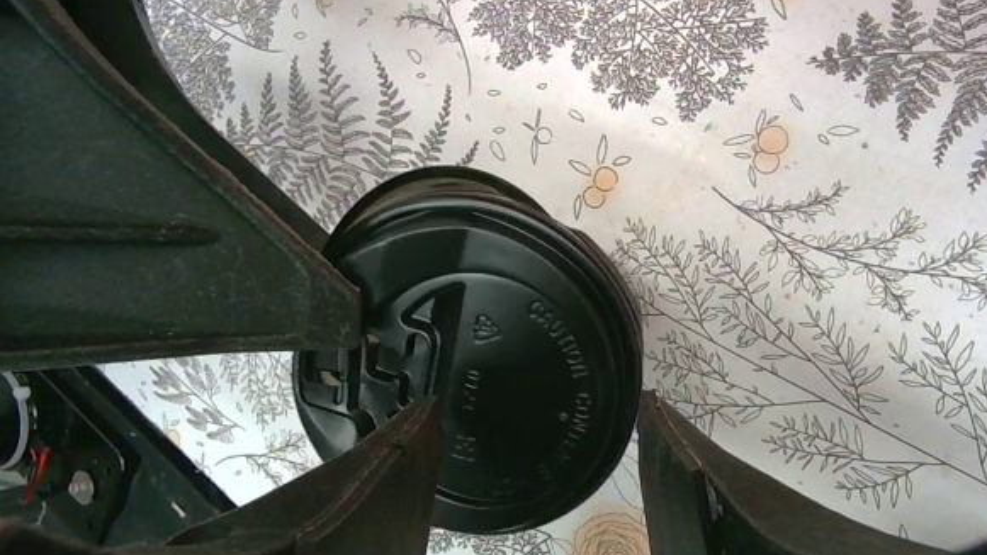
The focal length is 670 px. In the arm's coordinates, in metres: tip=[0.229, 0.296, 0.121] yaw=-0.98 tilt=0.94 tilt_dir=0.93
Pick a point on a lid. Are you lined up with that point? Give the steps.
Lid: pixel (510, 372)
Spot straight below the gripper: (557, 408)
Error right in the picture ≈ -0.010 m
Error up in the picture ≈ 0.009 m
Picture right, in the arm's axes = (cos(yaw), sin(yaw)) = (cos(-0.98), sin(-0.98)) = (0.557, -0.830)
Picture up, in the arm's axes = (-sin(yaw), cos(yaw)) = (0.830, 0.557)
Move = error right × picture right + error up × picture up = -0.010 × (0.557, -0.830) + 0.009 × (0.830, 0.557) = (0.002, 0.013) m
New position = tip + move = (0.229, 0.296) + (0.002, 0.013) = (0.231, 0.309) m
Distance to move = √(0.002² + 0.013²) = 0.013 m
Lined up (within 0.02 m)? 0.013 < 0.02, so yes
